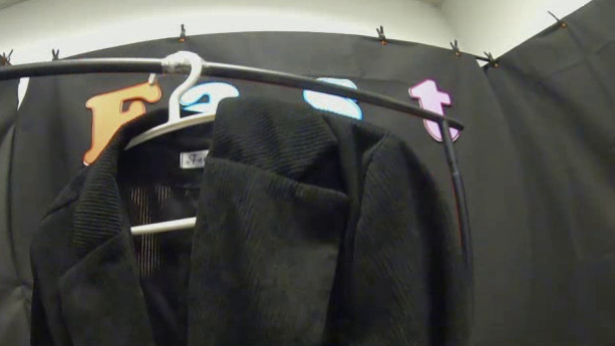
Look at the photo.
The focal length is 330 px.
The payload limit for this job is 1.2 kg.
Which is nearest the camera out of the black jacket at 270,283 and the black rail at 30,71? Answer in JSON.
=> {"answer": "black jacket"}
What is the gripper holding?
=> Nothing visible
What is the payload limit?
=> The payload limit is 1.2 kg.
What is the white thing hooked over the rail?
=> It is a clothes hanger.
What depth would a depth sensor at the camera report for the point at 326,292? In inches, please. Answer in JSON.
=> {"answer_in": 7.0}
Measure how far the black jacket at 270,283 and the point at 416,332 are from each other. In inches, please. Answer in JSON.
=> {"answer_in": 3.7}
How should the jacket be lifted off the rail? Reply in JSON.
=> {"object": "jacket", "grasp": "hanger hook or neck", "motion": "lift up until the hook clears the rail", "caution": "keep it level so the jacket does not slip off"}
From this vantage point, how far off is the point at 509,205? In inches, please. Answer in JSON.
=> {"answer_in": 40.1}
